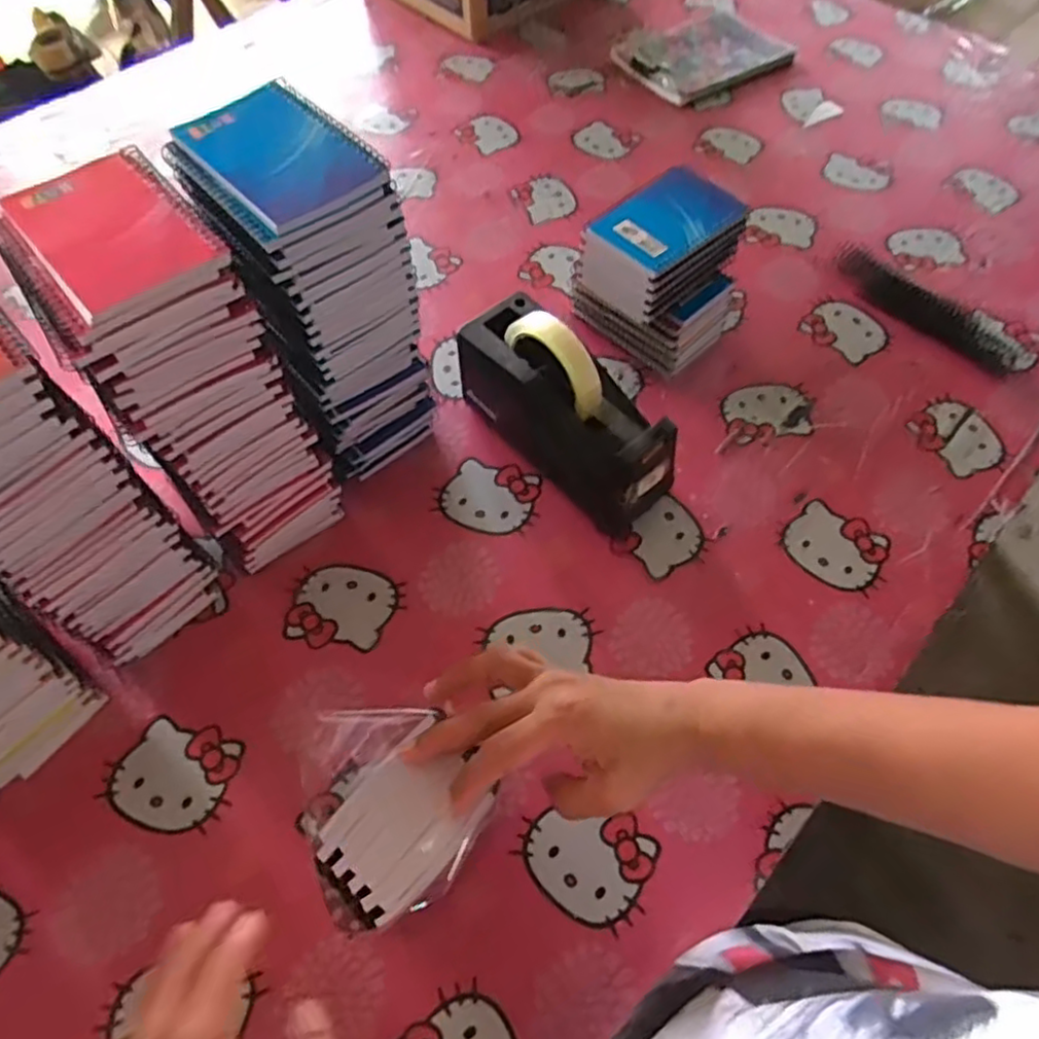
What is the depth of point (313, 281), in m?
0.483
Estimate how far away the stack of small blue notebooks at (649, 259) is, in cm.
66.1
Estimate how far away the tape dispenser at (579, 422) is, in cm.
58.1
